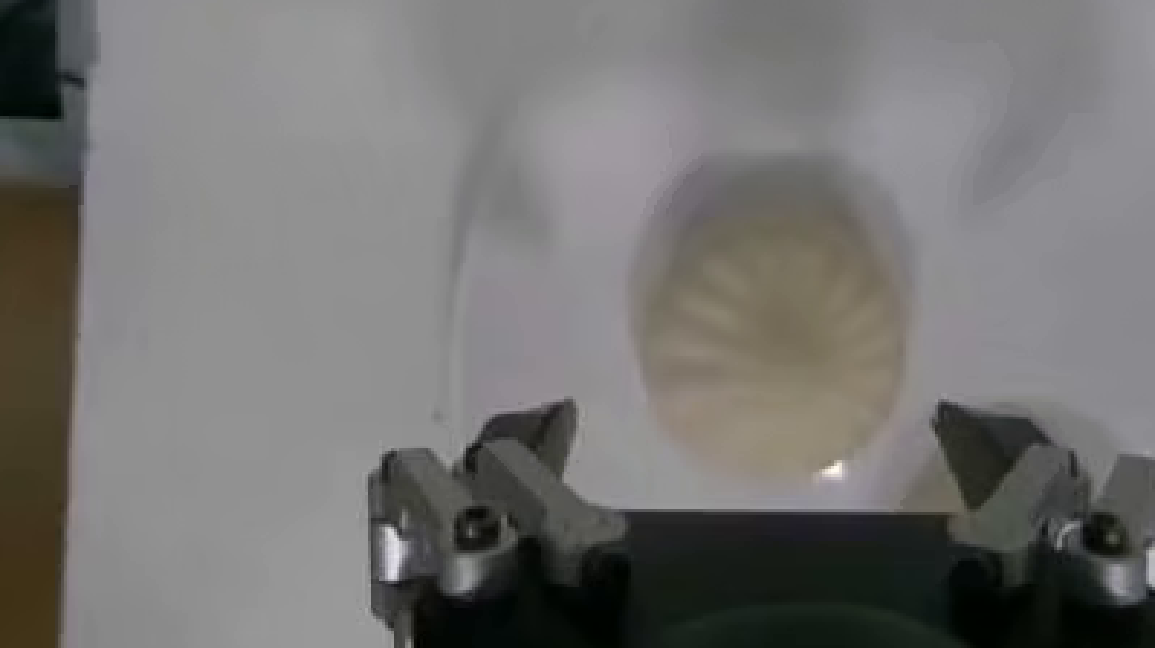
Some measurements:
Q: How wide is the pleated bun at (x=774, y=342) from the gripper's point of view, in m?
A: Something like 0.083 m.
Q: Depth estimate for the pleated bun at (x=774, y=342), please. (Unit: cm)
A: 29.1 cm.
